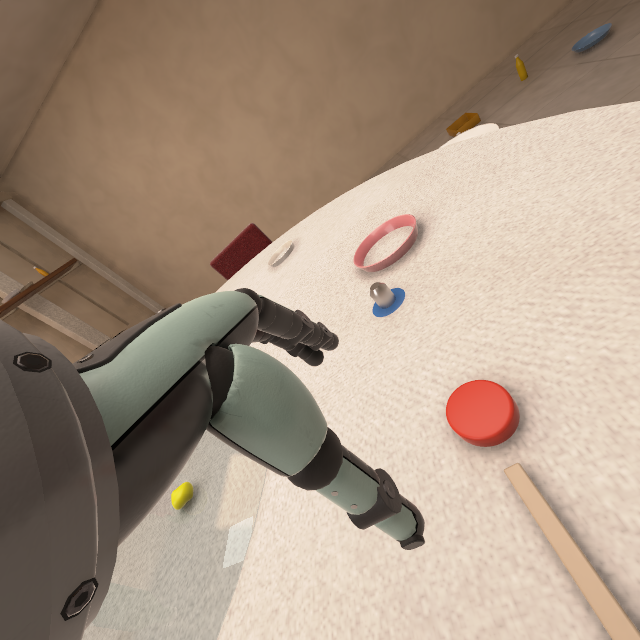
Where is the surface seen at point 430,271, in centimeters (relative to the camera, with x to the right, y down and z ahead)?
(20.3, -8.9, 56.2)

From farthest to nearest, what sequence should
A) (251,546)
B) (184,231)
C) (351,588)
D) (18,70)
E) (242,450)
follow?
(184,231), (18,70), (251,546), (351,588), (242,450)

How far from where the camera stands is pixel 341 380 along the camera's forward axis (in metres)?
0.54

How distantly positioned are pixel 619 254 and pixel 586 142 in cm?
28.0

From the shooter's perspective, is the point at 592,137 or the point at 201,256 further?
the point at 201,256

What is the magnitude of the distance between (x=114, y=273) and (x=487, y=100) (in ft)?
17.33

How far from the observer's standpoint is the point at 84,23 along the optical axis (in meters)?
3.21

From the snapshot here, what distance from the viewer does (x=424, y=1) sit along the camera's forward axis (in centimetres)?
322.5

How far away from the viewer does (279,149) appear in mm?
3963

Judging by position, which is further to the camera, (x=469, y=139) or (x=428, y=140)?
(x=428, y=140)

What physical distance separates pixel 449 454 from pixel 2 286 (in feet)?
15.54

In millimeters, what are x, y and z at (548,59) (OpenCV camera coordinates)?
(2055, -2343, 2752)

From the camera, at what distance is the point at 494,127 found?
2.550 feet

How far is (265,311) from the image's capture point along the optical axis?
12.6 cm

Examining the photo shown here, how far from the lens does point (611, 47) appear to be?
2185 millimetres

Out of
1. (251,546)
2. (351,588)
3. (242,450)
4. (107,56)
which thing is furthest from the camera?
(107,56)

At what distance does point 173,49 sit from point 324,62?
65.76 inches

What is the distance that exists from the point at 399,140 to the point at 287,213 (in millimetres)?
1754

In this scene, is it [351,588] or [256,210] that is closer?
[351,588]

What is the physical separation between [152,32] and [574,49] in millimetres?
4044

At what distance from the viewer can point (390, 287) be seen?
618 mm

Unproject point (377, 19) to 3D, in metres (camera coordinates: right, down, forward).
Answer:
(0.619, -3.233, 3.292)

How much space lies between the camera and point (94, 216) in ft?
14.31
